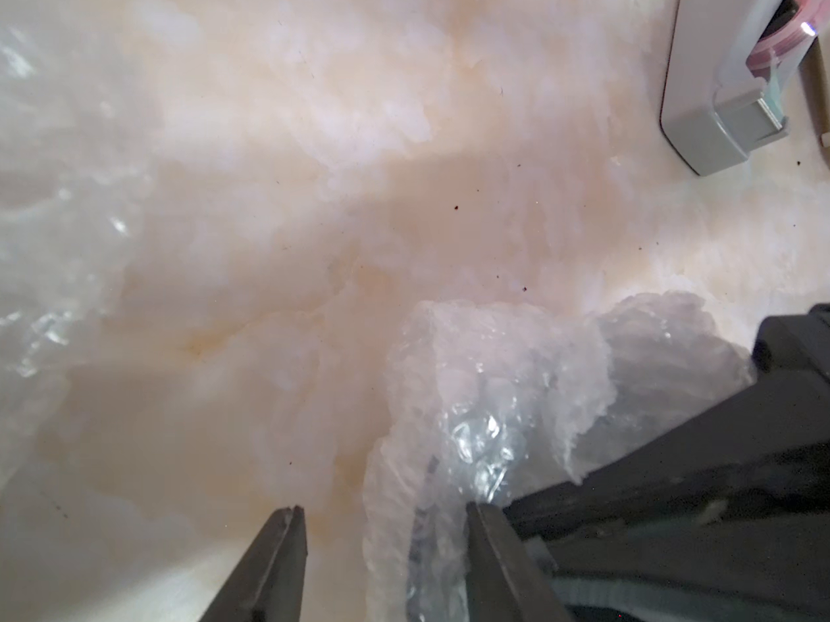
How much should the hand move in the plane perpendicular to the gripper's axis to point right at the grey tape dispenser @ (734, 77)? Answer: Right 18.4 centimetres / up 7.7 centimetres.
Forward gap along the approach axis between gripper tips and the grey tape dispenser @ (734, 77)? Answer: Roughly 19.0 centimetres.
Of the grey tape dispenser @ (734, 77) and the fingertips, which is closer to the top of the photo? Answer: The grey tape dispenser @ (734, 77).
